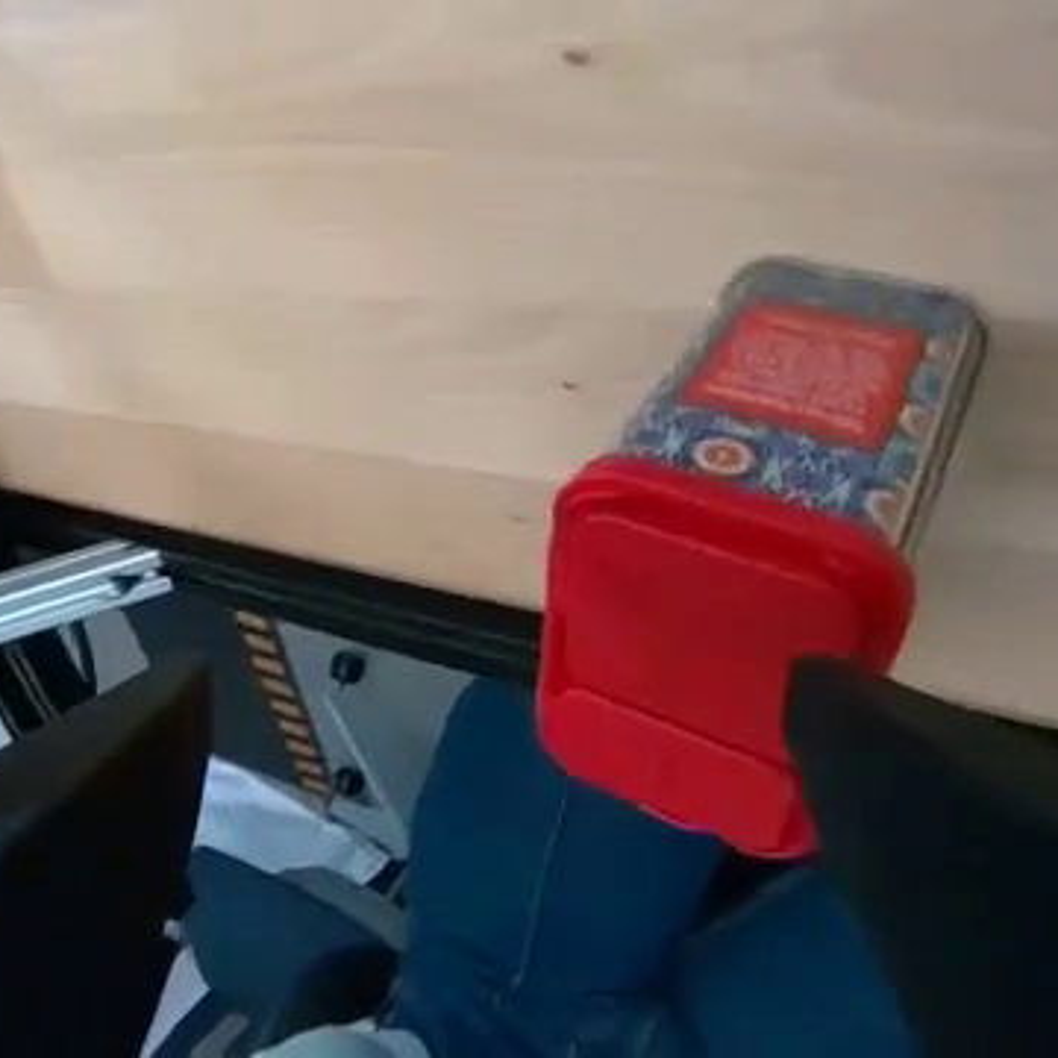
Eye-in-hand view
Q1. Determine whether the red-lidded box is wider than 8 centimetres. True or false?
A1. false

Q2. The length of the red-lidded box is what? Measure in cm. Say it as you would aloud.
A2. ten centimetres

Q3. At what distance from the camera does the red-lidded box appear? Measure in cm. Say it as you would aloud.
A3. twelve centimetres

